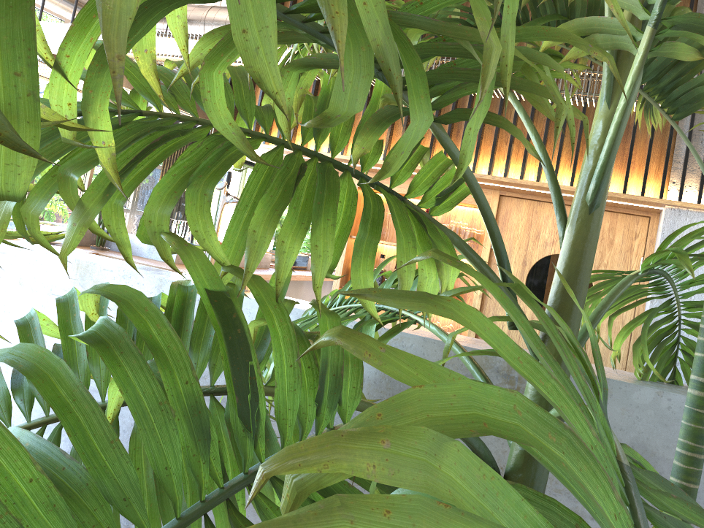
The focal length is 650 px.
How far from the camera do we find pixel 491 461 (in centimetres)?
131

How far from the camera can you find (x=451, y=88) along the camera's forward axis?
905mm

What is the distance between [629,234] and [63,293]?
329 centimetres

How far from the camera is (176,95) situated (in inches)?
45.8

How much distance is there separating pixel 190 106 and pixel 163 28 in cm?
771

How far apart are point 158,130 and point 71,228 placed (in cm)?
21

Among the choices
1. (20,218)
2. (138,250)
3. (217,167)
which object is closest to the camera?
(217,167)

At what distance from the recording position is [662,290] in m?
2.03

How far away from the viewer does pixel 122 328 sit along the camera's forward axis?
777mm

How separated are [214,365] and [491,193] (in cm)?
347

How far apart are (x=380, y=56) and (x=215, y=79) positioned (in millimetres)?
502

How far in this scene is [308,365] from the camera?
0.94 metres

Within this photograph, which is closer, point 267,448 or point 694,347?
point 267,448

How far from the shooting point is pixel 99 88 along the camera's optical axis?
78 centimetres

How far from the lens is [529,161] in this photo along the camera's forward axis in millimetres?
3898

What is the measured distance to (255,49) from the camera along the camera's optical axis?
1.38ft

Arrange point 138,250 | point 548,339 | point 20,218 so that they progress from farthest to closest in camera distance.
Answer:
point 138,250
point 548,339
point 20,218

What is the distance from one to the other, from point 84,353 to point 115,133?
44 centimetres

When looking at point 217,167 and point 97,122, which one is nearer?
point 97,122

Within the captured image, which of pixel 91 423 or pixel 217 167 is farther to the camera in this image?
pixel 217 167

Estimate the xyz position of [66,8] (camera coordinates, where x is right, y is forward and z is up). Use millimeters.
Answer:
(-3327, 7674, 2991)

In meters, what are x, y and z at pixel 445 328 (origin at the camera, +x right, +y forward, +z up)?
(0.66, 4.56, -0.45)

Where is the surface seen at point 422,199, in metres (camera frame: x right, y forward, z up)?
(0.13, 1.23, 0.12)
